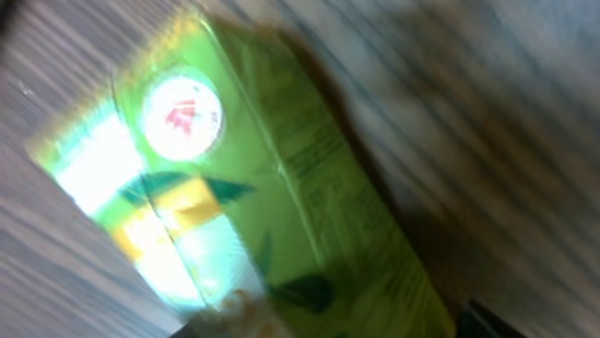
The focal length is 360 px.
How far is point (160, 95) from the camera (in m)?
0.060
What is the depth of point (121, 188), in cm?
6.2
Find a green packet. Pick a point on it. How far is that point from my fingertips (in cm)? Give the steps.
Where the fingertips would meet: at (345, 317), depth: about 9.5 cm
Green packet: at (200, 160), depth: about 6.1 cm
Ahead = object depth - fingertip depth = 6.1 - 9.5 = -3.4 cm
Right of the fingertips: about -2.5 cm
Down from the fingertips: about -4.0 cm
Total distance = sqrt(ahead^2 + right^2 + down^2) = sqrt((-3.4)^2 + (-2.5)^2 + (-4.0)^2) = 5.8 cm
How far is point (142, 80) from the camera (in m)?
0.060
